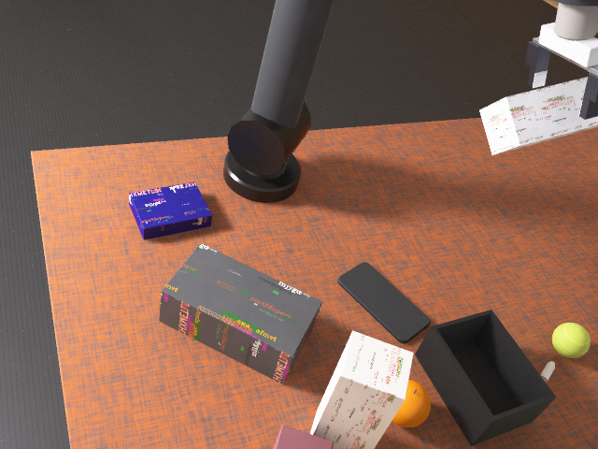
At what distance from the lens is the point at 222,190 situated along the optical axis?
3.721 feet

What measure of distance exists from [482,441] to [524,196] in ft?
1.950

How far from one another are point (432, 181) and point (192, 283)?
60.4 cm

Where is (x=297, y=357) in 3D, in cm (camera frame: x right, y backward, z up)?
(-0.2, -91.6, -19.6)

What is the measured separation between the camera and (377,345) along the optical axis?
719mm

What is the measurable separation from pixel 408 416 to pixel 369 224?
1.325ft

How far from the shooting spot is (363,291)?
3.350 feet

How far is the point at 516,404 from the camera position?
93.3 cm

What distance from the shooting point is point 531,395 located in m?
0.903

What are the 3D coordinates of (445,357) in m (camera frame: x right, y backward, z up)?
(0.209, -0.893, -0.190)

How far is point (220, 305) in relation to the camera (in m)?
0.864

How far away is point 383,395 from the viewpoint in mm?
682

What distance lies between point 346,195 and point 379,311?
27.6 cm

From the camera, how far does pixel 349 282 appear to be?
102.9 centimetres

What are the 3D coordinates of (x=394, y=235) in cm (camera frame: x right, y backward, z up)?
(17.5, -114.1, -2.0)

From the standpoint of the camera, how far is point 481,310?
1055 mm
